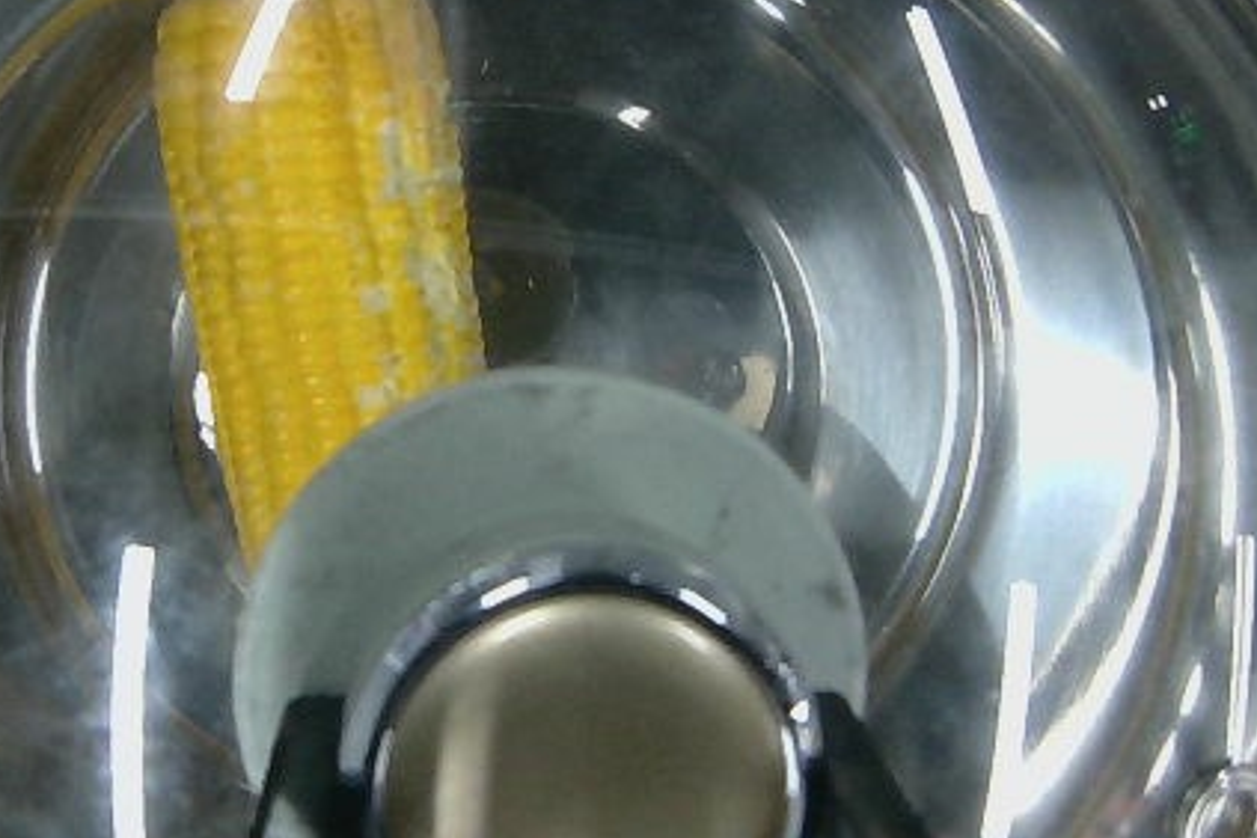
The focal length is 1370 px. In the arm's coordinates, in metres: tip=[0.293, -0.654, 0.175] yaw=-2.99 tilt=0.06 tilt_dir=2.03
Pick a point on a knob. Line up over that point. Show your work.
Knob: at (577, 765)
Where the gripper would land: (565, 777)
Offset right in the image ≈ -0.001 m
Offset up in the image ≈ 0.013 m
Image right, in the arm's axes = (cos(yaw), sin(yaw)) = (cos(-2.99), sin(-2.99)) = (-0.989, -0.151)
Image up, in the arm's axes = (-sin(yaw), cos(yaw)) = (0.151, -0.989)
Move = offset right * image right + offset up * image up = -0.001 * (-0.989, -0.151) + 0.013 * (0.151, -0.989) = (0.003, -0.013) m
Goal = tip + move = (0.293, -0.654) + (0.003, -0.013) = (0.296, -0.667) m
Length of the move = sqrt(0.003^2 + (-0.013)^2) = 0.013 m
Lined up before moving (within 0.02 m)? 0.013 < 0.02, so yes
